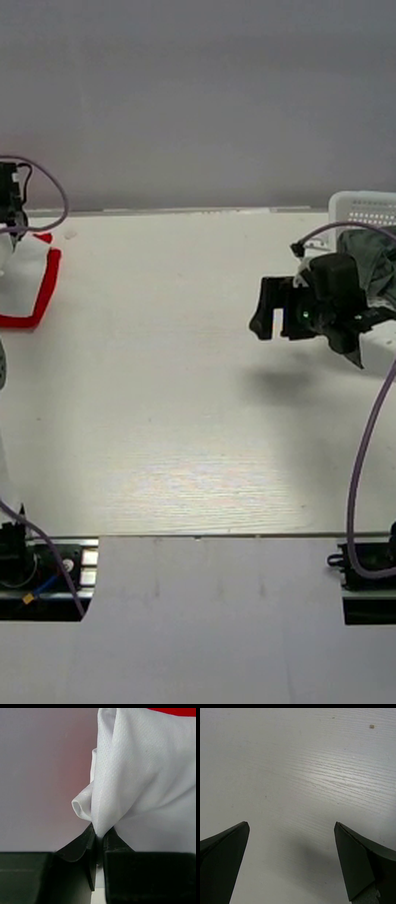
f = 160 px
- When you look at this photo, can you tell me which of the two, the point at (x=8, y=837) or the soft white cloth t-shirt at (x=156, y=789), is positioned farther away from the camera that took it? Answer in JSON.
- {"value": "point at (x=8, y=837)"}
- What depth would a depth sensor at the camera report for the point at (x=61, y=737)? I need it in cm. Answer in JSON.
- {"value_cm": 25.2}
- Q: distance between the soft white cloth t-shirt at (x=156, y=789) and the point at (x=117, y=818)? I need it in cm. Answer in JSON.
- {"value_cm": 6.4}
